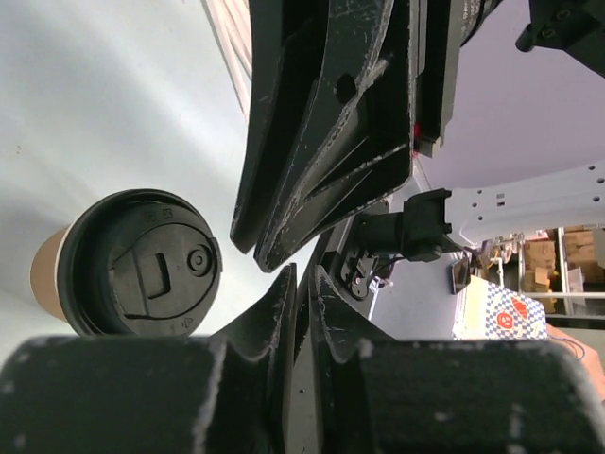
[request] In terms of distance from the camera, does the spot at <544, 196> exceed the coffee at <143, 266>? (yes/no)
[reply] yes
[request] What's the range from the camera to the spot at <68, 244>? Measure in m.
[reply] approx. 0.170 m
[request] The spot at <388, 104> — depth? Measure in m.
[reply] approx. 0.148 m
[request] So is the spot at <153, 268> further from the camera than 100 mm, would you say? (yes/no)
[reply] yes
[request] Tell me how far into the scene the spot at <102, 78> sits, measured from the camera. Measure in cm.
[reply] approx. 28.4 cm
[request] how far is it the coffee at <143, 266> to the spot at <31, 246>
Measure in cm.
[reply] approx. 11.1 cm
